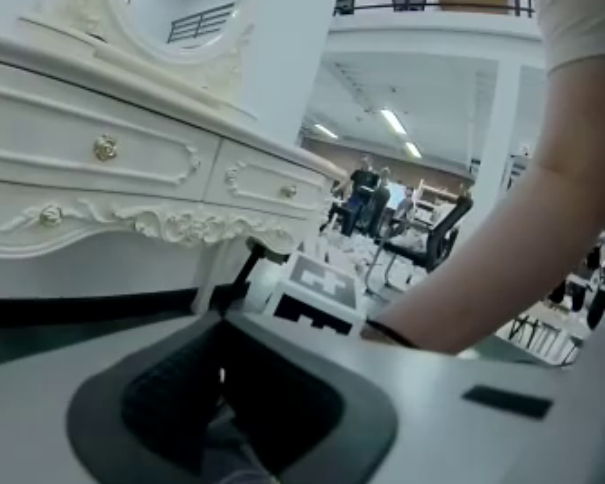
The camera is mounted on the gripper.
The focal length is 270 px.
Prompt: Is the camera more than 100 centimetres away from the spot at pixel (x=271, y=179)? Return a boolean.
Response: false

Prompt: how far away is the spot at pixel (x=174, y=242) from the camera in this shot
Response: 42.2 centimetres

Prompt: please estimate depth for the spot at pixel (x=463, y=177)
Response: 546.9 centimetres

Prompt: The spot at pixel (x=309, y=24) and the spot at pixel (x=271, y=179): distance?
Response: 95.5 centimetres

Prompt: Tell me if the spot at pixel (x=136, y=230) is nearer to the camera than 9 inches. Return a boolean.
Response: false

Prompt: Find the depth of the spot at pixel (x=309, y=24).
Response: 100.1 centimetres

